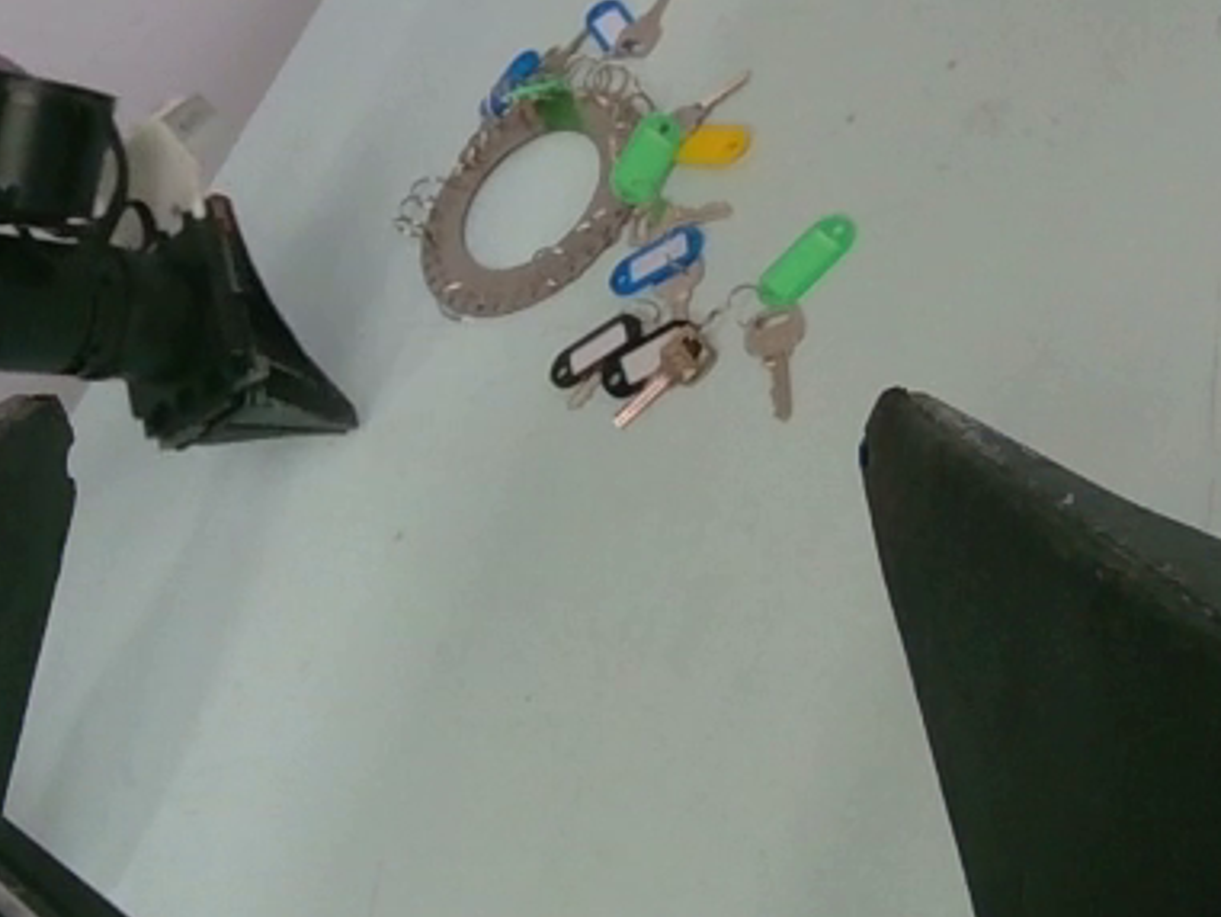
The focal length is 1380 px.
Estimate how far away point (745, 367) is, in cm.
55.9
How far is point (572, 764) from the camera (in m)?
0.50
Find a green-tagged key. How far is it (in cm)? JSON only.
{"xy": [825, 245], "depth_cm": 56.5}
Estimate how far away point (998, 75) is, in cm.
56.4
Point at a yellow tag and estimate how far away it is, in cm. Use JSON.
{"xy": [713, 149], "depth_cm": 64.5}
